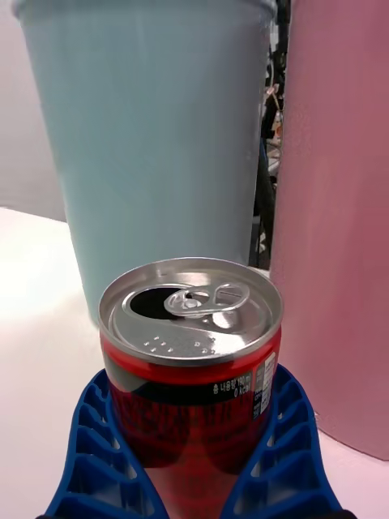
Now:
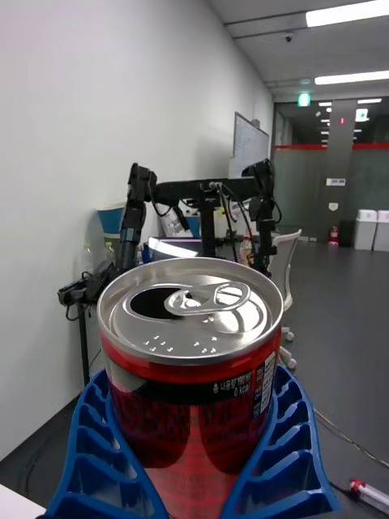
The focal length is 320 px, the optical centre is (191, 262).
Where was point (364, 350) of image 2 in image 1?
out of view
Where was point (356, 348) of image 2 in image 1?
out of view
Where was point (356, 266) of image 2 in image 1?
out of view
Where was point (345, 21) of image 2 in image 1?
out of view
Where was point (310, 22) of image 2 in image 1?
out of view
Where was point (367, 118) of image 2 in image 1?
out of view
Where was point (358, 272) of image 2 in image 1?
out of view
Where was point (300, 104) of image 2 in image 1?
out of view
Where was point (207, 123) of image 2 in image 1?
out of view
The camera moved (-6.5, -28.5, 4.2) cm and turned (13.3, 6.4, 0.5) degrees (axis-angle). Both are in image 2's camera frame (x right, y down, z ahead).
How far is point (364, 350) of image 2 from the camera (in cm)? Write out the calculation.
Same point in image 1: out of view, so can't triangulate
Depth ≈ 246.5 cm
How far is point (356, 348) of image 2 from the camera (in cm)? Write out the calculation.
Same point in image 1: out of view, so can't triangulate
Depth ≈ 250.4 cm
